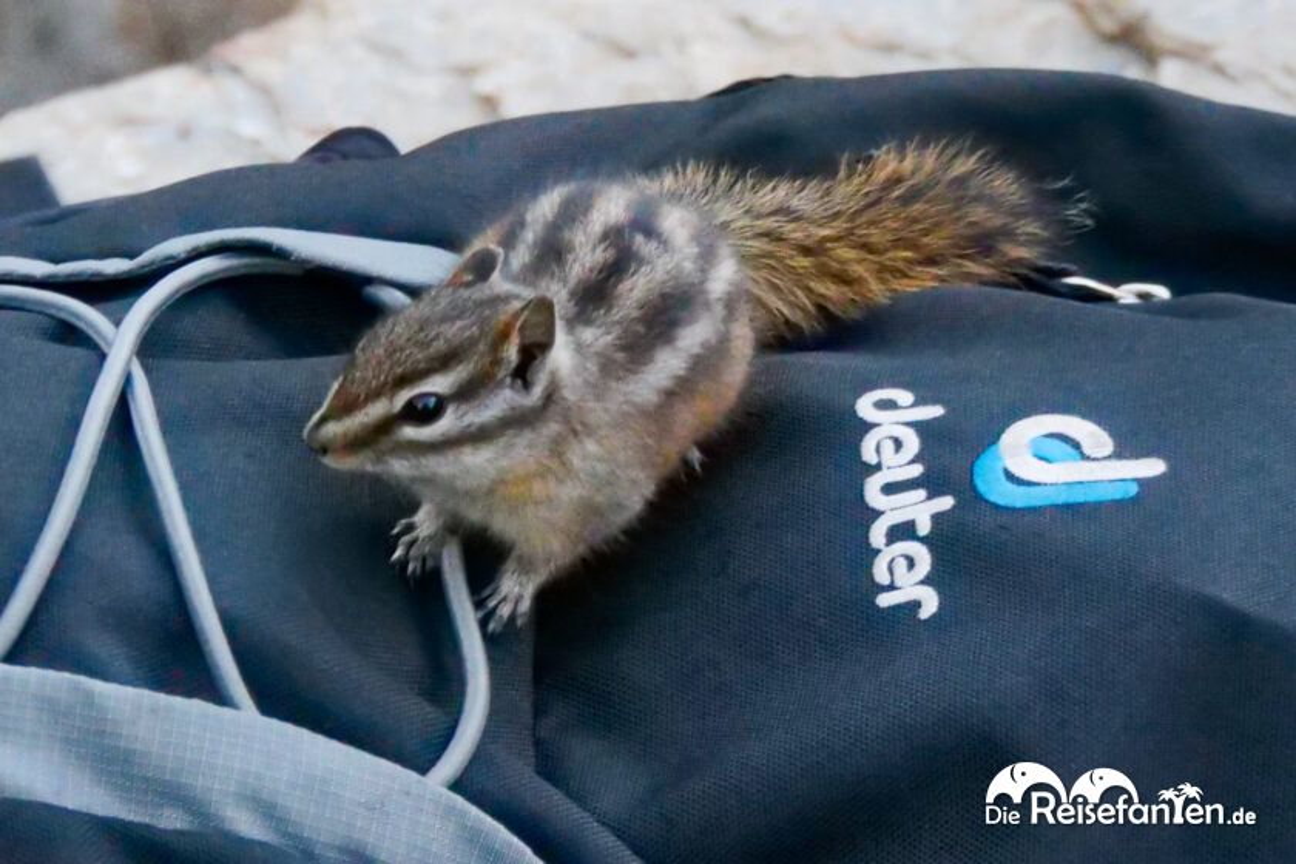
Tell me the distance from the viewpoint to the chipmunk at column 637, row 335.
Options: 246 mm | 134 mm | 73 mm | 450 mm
450 mm
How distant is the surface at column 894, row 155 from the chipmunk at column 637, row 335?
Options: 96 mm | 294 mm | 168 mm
96 mm
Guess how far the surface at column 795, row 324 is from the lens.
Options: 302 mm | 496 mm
496 mm
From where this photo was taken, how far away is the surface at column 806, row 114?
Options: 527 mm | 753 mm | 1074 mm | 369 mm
527 mm
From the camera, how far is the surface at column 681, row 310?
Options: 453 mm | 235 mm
453 mm
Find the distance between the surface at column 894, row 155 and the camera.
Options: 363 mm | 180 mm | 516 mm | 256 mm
516 mm
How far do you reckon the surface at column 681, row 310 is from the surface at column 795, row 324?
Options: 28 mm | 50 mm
50 mm
